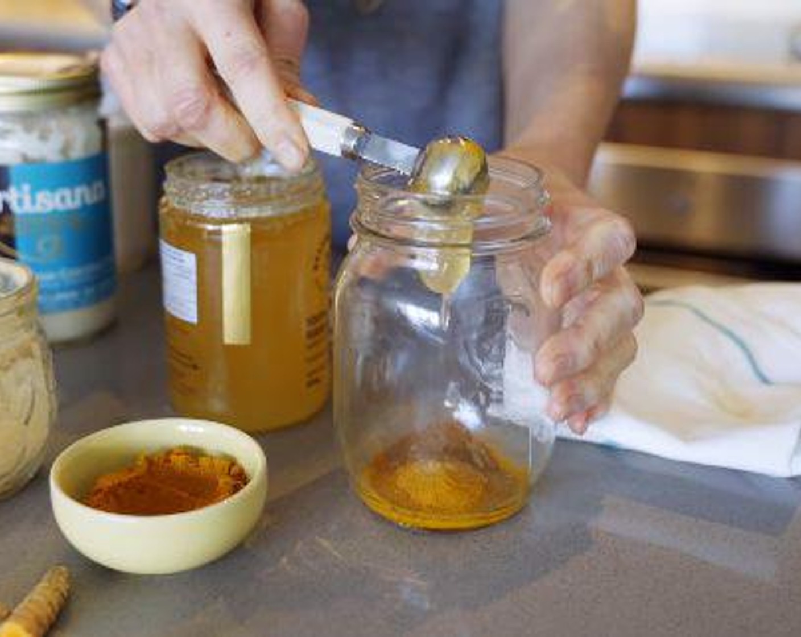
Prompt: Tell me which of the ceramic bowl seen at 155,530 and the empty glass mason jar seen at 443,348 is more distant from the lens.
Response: The empty glass mason jar, it's more distant.

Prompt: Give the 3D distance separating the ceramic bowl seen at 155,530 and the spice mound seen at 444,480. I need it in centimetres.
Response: I get 12.5 cm.

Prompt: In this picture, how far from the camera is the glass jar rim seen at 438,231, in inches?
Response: Around 26.9 in.

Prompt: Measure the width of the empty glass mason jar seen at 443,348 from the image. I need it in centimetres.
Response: 7.9 cm, roughly.

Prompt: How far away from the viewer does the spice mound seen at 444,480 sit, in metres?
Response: Around 0.711 m.

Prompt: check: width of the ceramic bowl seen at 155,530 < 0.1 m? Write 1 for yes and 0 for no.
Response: 1

